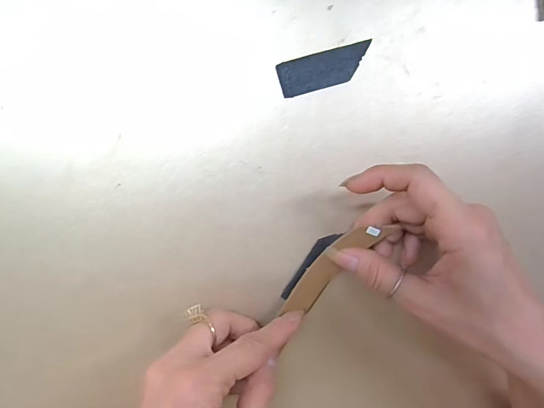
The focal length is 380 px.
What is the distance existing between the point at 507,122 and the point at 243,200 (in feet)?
0.654

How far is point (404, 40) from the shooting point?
10.09 inches

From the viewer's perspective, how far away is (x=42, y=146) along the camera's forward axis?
0.743ft

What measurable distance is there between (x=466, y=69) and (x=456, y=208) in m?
0.126

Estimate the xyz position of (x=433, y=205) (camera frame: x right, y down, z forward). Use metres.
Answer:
(0.086, 0.001, 0.203)

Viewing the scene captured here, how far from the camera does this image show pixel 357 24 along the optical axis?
0.249 meters

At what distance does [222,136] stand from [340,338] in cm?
16.1

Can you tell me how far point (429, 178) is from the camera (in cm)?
20.5

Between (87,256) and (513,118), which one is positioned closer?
(87,256)

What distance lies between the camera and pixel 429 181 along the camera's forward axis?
0.204m

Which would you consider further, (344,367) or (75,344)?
(344,367)

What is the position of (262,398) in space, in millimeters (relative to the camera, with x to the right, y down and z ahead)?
(-5, 108, 217)

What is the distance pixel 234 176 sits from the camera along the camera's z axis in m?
0.247

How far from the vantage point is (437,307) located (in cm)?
20.9

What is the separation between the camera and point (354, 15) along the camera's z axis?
0.248m

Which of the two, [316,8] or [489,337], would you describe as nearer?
[489,337]

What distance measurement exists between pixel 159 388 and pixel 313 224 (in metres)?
0.131

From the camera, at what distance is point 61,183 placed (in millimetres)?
230

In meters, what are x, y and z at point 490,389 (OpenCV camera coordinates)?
(0.160, 0.135, 0.286)

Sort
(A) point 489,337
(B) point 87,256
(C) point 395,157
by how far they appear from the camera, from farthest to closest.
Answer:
(C) point 395,157 → (B) point 87,256 → (A) point 489,337

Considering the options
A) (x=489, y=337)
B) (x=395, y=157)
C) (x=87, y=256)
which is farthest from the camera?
(x=395, y=157)

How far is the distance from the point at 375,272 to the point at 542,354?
9.0 centimetres

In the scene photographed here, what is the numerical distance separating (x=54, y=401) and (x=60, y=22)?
234 mm
